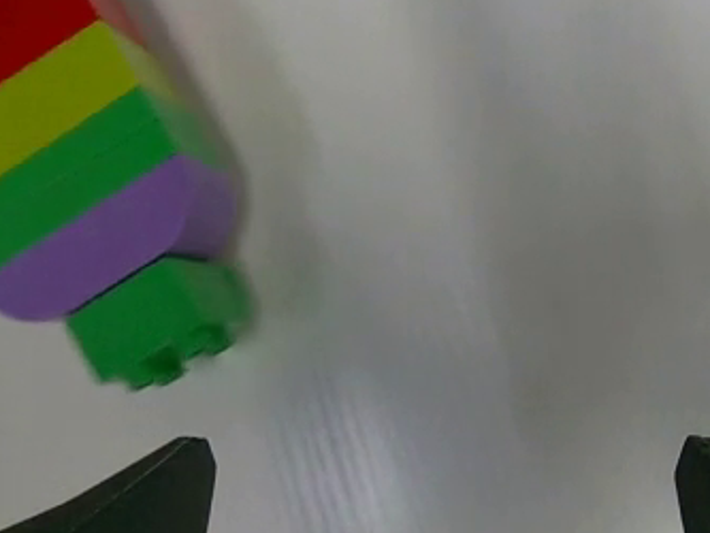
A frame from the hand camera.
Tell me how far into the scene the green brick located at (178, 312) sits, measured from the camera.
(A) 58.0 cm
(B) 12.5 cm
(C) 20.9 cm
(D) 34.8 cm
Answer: C
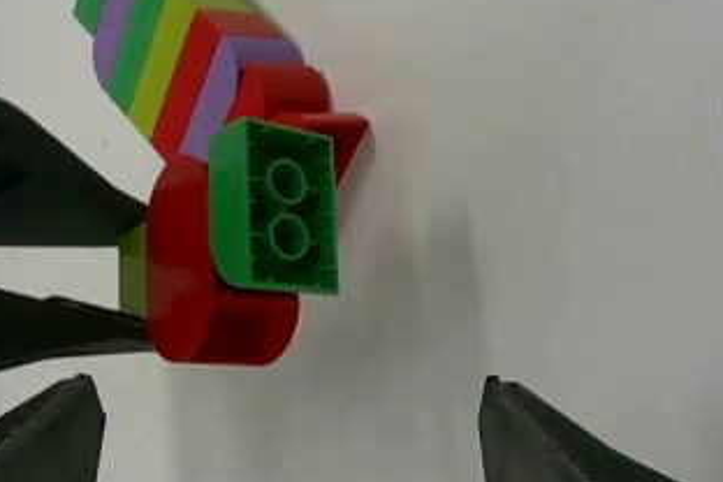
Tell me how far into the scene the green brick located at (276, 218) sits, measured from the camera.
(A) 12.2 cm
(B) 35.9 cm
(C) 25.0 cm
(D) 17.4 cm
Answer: C
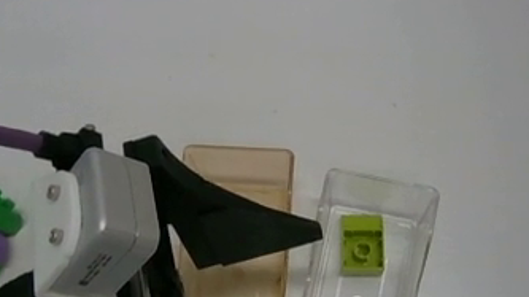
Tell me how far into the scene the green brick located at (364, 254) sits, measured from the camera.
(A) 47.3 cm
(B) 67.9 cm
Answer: A
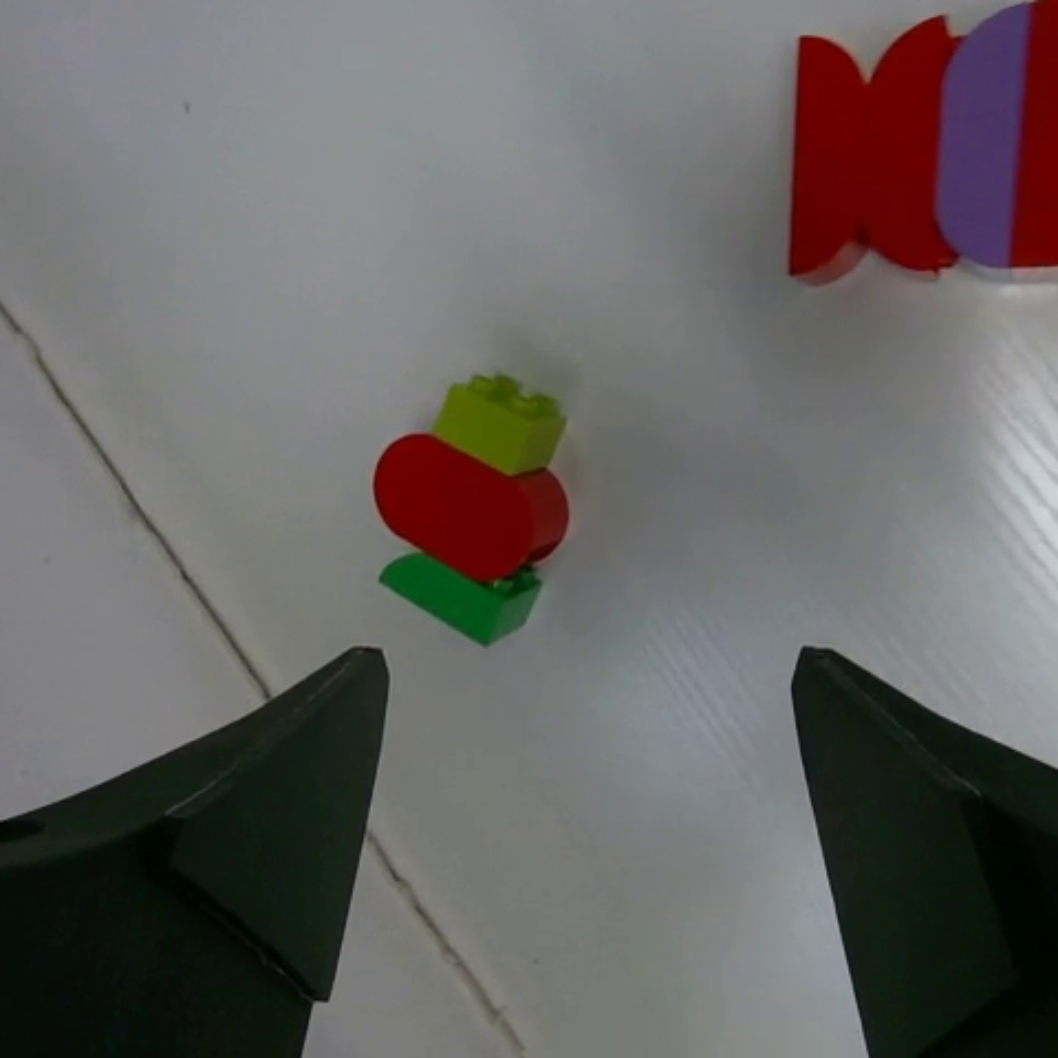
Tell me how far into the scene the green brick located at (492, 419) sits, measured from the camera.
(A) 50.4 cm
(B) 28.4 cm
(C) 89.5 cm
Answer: B
